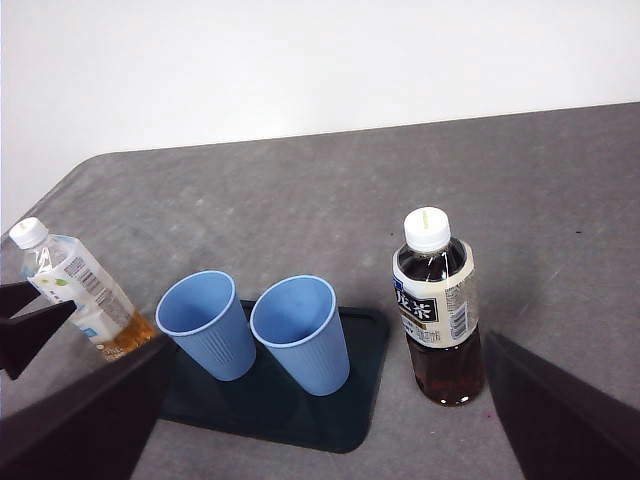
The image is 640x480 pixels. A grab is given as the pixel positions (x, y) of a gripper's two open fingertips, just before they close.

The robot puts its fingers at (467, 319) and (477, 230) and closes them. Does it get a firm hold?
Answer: No

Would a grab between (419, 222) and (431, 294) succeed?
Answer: Yes

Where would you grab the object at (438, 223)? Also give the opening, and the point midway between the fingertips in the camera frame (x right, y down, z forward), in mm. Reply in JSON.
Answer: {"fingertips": [[375, 271], [484, 230]], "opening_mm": 86, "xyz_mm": [74, 9, 331]}

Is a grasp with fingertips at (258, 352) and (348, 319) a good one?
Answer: Yes

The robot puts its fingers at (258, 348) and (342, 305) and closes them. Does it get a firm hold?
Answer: Yes

